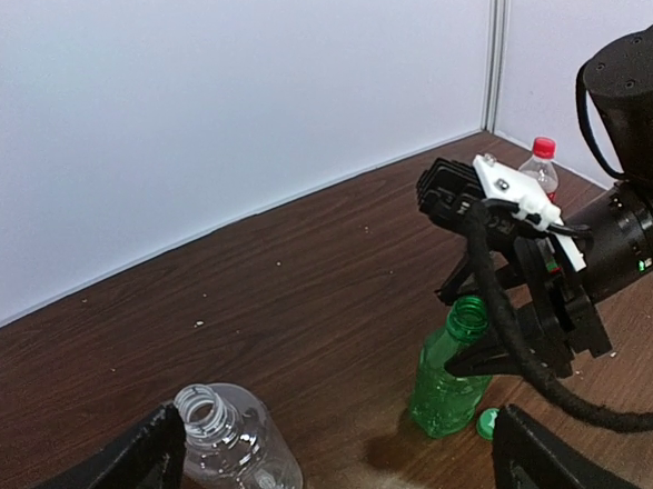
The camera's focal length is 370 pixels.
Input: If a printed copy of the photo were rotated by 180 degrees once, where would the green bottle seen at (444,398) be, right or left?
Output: Left
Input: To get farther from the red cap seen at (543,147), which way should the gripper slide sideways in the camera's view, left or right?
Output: Left
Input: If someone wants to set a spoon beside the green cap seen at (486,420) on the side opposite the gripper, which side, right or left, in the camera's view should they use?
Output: Right
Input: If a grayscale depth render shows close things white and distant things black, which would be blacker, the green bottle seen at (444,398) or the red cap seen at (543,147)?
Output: The red cap
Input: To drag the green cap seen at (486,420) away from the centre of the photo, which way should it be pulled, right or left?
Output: Right
